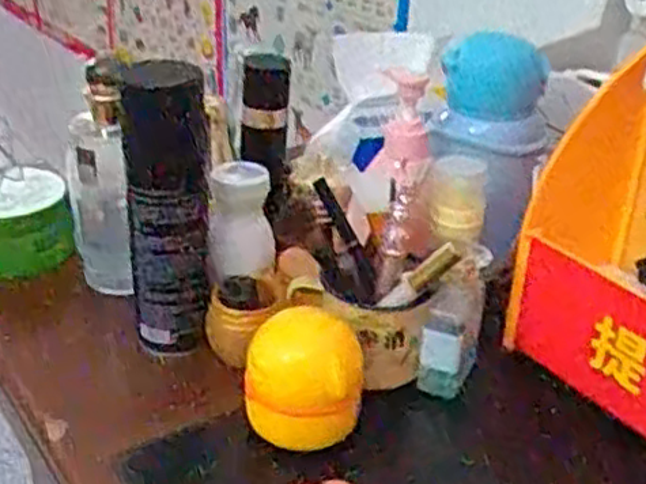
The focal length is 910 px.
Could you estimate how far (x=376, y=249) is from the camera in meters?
0.584

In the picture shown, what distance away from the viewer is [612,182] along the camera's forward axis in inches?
24.17

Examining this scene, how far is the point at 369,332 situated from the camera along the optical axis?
564mm

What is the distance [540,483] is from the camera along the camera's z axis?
1.884ft

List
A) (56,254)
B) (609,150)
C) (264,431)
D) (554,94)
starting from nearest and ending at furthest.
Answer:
(264,431) → (609,150) → (56,254) → (554,94)

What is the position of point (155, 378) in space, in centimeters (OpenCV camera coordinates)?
(-11.0, 9.0, 59.6)

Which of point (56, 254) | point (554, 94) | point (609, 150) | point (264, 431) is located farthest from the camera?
point (554, 94)

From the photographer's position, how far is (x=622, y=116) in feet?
1.906

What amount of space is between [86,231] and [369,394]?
0.248 meters

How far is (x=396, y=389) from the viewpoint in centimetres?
59.1

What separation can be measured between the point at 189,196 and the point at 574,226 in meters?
0.262

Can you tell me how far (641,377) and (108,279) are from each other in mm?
374

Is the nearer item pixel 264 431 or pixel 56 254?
pixel 264 431

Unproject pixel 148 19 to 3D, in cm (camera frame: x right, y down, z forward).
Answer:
(-28.5, -36.4, 148.7)

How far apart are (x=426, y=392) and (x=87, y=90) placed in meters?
0.304

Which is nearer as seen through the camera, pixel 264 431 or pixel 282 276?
pixel 264 431

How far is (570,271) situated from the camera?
579 millimetres

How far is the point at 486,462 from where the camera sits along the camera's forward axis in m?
0.585

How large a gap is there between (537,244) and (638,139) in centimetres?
9.7

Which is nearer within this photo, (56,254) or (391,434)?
(391,434)

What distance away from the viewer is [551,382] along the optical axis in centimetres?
59.3

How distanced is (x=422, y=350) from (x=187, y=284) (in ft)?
0.611

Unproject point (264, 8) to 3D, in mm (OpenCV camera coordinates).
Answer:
(-83, -331, 1293)
